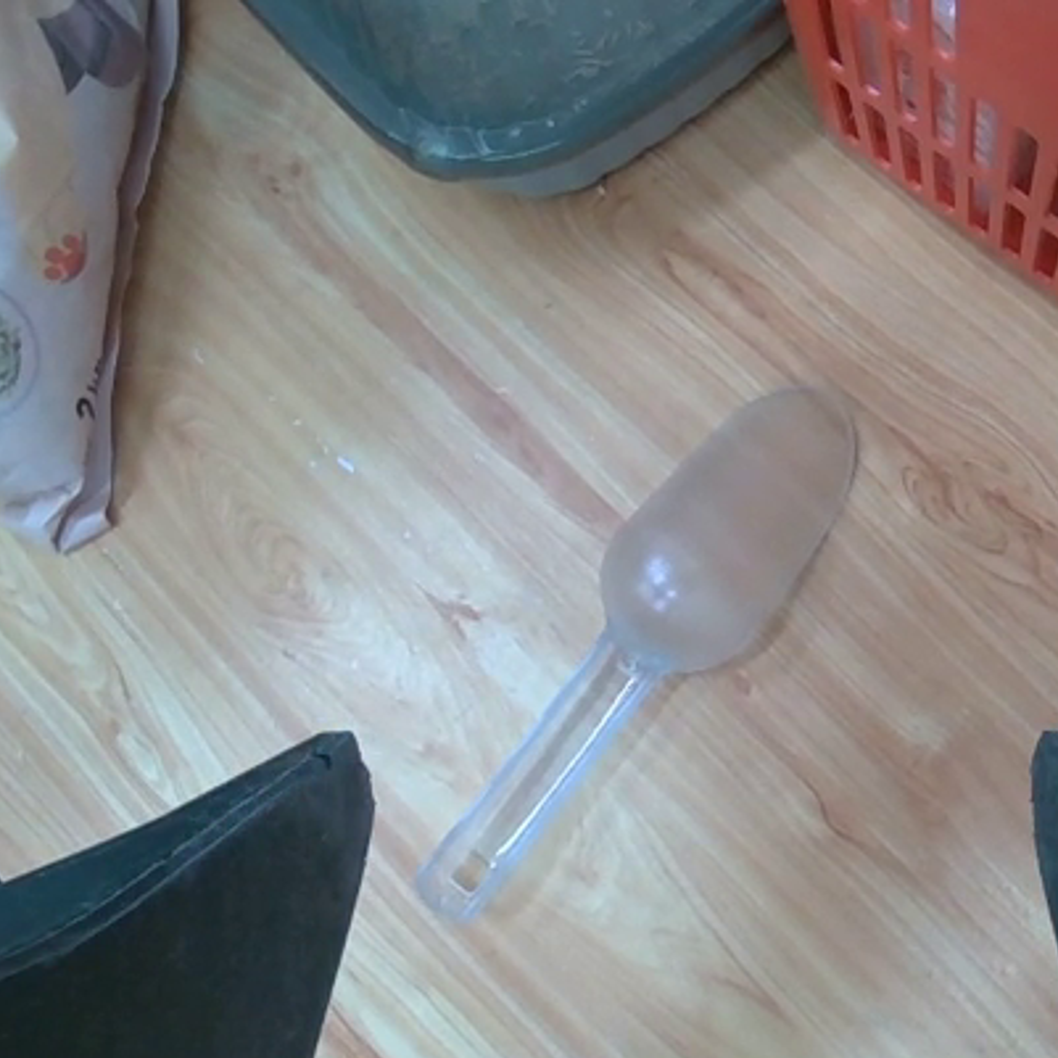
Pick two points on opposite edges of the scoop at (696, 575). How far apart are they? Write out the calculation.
Physical size ≈ 23.0 cm
Edges: (422, 865), (848, 415)
Size in pixels = √((848 − 422)² + (865 − 415)²) = 620 px
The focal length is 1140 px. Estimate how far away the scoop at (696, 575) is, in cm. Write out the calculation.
Depth = focal length × physical size ÷ size in pixels = 1140 × 23.0 ÷ 620 = 42.3 cm
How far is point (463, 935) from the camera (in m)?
0.418
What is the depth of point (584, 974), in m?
0.412
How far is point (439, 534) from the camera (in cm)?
43.5
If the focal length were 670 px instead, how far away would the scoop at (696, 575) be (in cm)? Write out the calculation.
Depth = focal length × physical size ÷ size in pixels = 670 × 23.0 ÷ 620 = 24.9 cm
